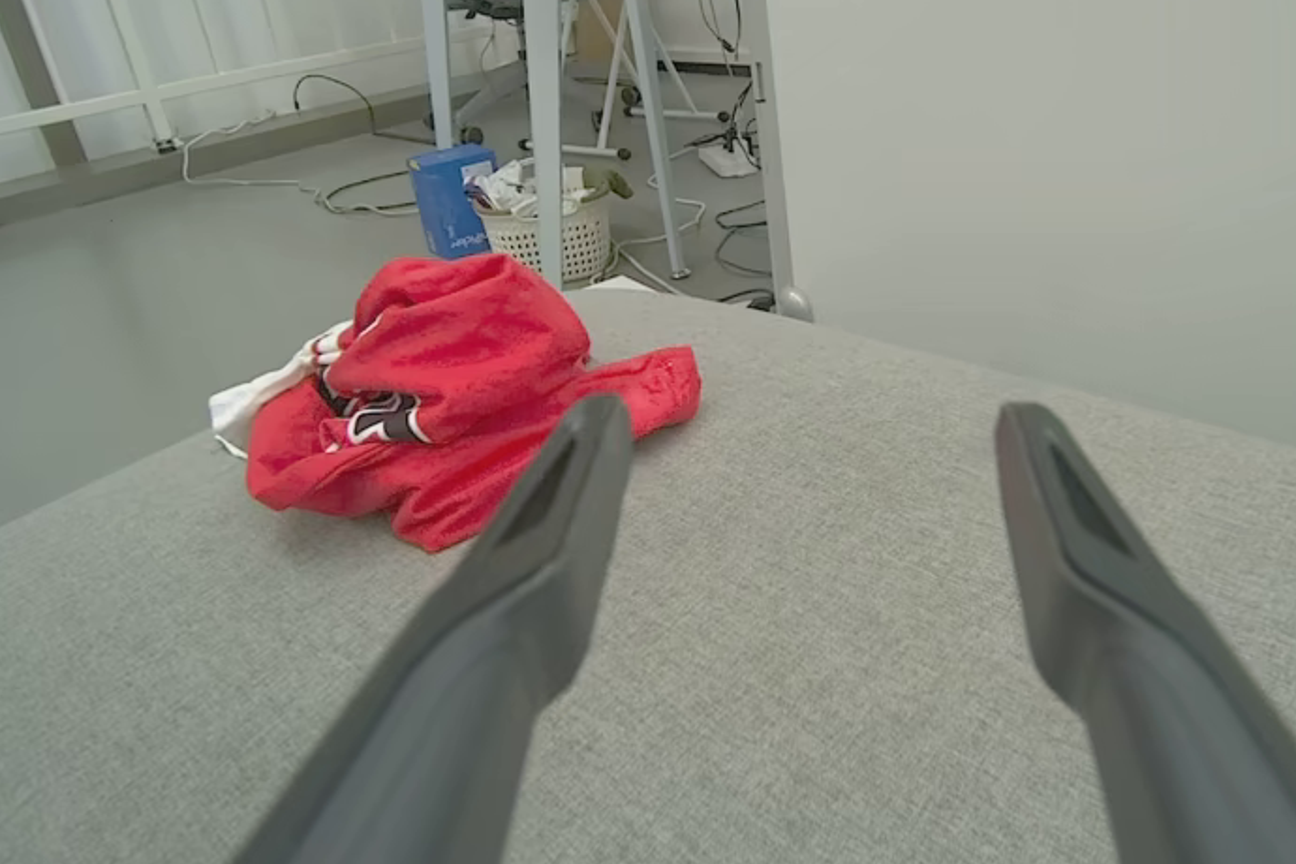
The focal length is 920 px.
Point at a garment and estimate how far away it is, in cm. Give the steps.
Pixel: (434, 401)
Edges: (253, 495), (579, 320)
Span in pixels = sqrt((579 - 253)^2 + (495 - 320)^2) = 370 px
Physical span ≈ 13.9 cm
Distance = focal length * physical span / span in pixels = 920 * 13.9 / 370 = 34.6 cm
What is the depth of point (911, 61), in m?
0.687
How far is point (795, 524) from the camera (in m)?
0.348
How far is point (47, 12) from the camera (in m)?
2.415
